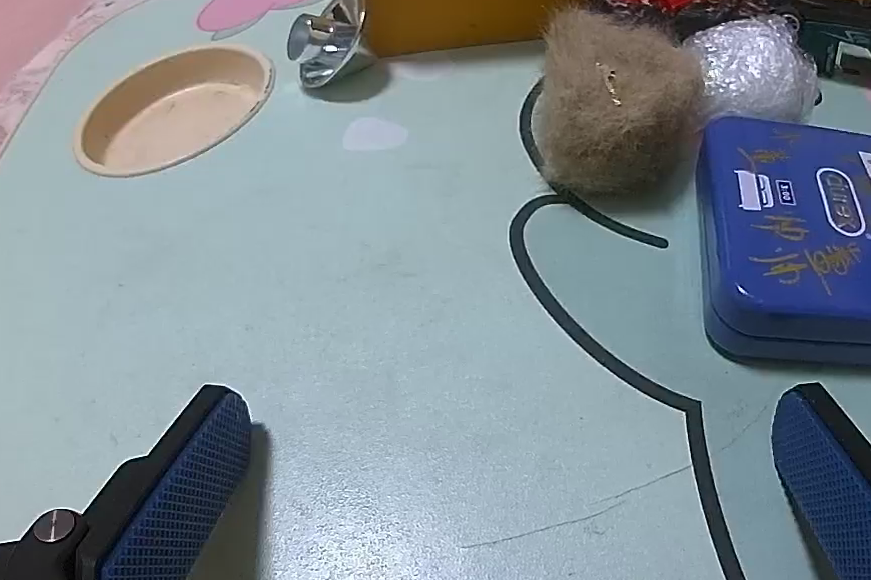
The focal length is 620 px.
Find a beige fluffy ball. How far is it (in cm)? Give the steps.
Location: (622, 92)
Edge pixels: (540, 94), (698, 118)
Size in the image = sqrt((698 - 540)^2 + (118 - 94)^2) = 160 px
Real size: about 4.0 cm
Distance from the camera = focal length * real size / size in the image = 620 * 4.0 / 160 = 15.5 cm
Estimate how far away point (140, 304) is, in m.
0.131
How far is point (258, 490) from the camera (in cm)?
10.1
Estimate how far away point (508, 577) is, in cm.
9.1
